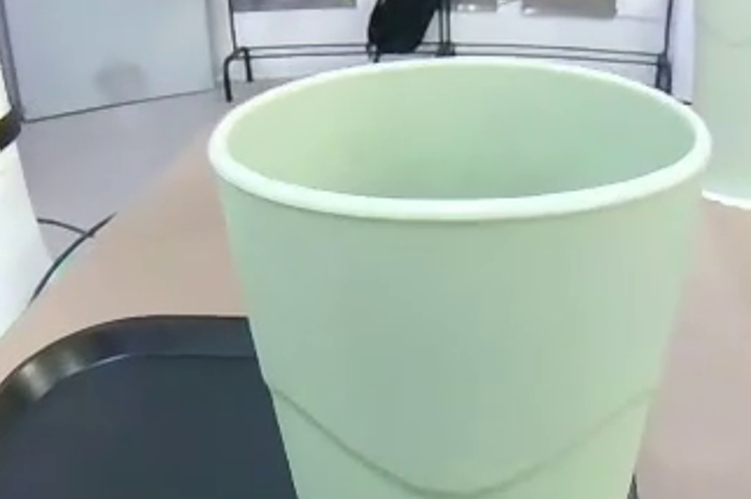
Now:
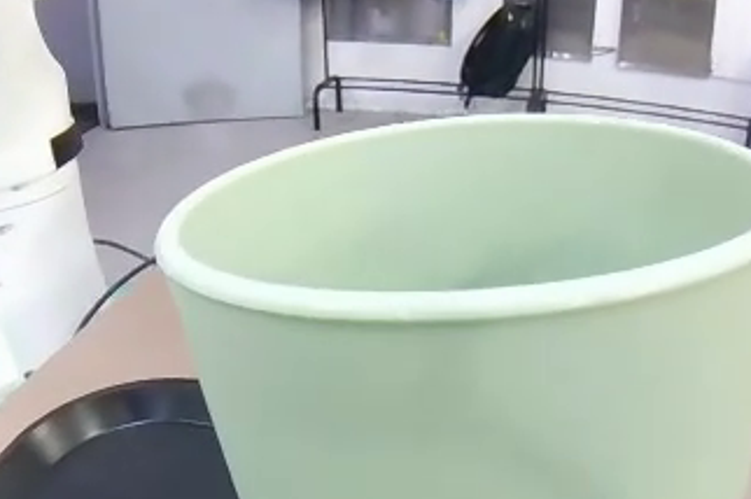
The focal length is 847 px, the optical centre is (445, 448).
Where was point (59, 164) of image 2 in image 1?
[1, 147]
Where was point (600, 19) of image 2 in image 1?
out of view
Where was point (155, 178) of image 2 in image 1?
[73, 165]
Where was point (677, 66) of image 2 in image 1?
[582, 8]
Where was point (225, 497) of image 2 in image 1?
[198, 410]
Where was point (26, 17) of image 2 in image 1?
out of view
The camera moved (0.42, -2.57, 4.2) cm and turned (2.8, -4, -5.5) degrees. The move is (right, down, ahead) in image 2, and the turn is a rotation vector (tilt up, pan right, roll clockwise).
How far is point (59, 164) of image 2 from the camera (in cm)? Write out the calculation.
Match in image 1: (1, 147)
Lens distortion: too large to triangulate
Depth ≈ 55.1 cm
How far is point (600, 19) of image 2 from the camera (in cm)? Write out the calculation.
Match in image 1: out of view, so can't triangulate
Depth ≈ 345.1 cm
